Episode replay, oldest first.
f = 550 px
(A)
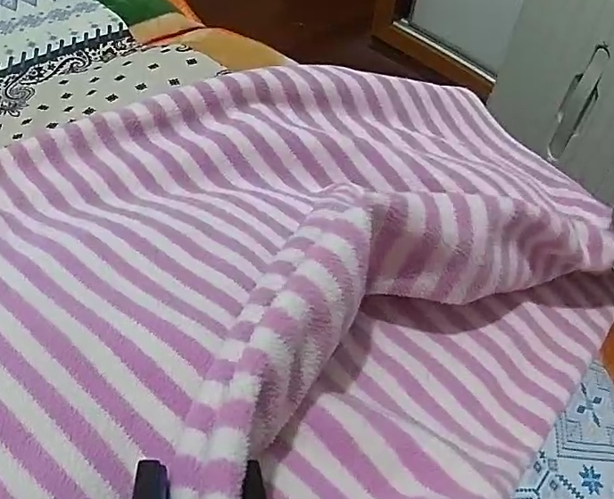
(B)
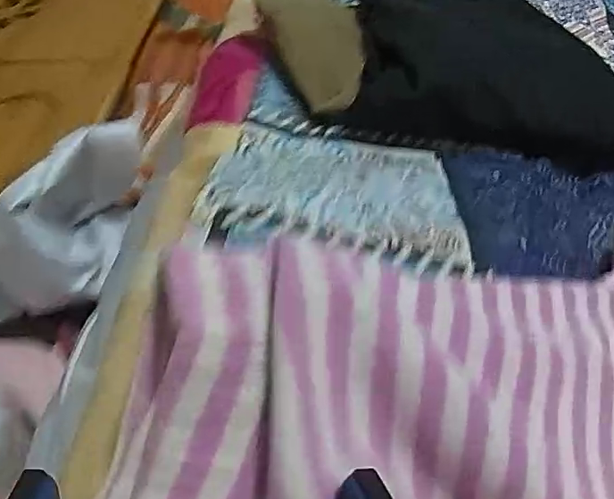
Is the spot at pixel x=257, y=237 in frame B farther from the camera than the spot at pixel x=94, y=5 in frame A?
no
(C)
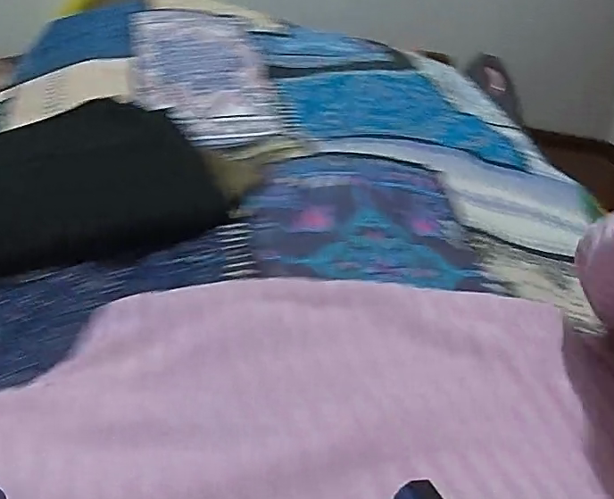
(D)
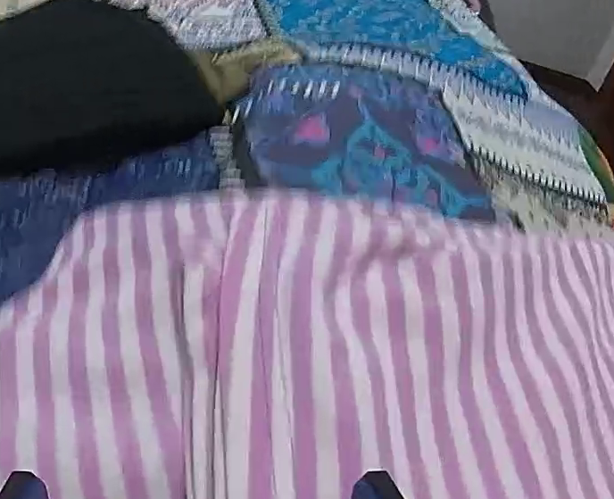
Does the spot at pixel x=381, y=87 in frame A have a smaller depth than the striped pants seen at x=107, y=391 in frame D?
no
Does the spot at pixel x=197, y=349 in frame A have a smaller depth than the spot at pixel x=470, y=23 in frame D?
yes
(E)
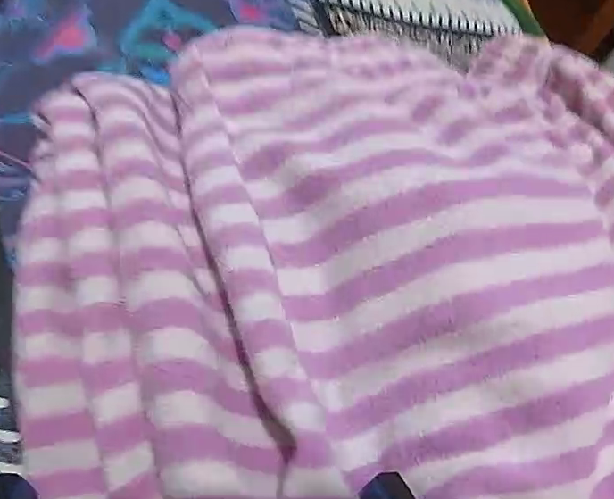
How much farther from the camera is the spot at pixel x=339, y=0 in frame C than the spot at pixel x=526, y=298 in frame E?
150.0 cm
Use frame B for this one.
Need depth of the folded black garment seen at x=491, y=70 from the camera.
around 35.3 cm
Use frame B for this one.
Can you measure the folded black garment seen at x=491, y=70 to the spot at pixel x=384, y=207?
around 17.0 cm
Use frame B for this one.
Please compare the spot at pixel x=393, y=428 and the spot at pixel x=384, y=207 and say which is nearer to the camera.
the spot at pixel x=393, y=428
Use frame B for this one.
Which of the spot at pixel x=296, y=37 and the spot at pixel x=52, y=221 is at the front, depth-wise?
the spot at pixel x=52, y=221
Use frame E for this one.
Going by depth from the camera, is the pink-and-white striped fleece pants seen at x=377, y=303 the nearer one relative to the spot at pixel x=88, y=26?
yes
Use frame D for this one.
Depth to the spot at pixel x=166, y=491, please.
around 16.0 cm
